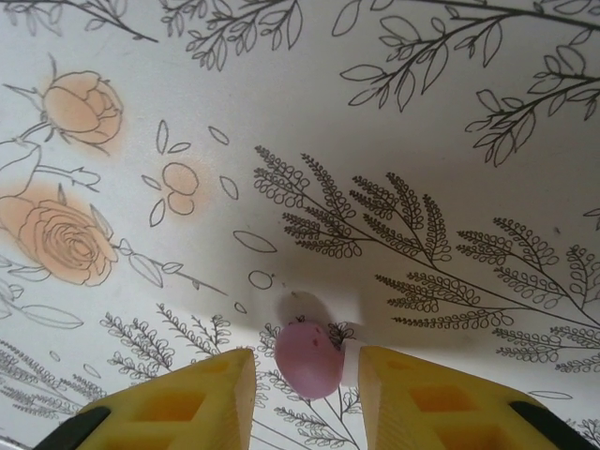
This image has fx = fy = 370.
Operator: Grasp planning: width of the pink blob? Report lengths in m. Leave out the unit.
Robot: 0.015
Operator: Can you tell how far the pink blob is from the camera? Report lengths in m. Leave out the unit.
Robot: 0.093
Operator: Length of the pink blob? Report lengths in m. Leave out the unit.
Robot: 0.021
